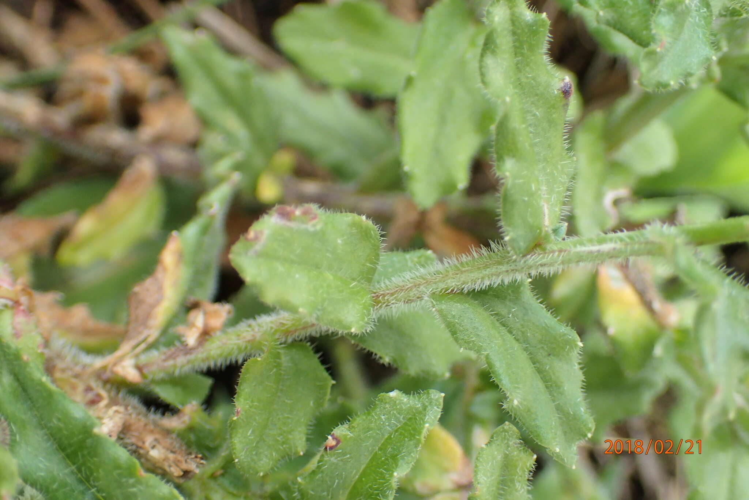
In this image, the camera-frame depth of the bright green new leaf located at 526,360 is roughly 8.0 cm.
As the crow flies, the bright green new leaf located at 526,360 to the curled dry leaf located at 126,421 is 3.8 cm.
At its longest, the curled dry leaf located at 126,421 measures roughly 1.8 cm.
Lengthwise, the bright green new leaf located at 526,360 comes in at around 1.6 cm.
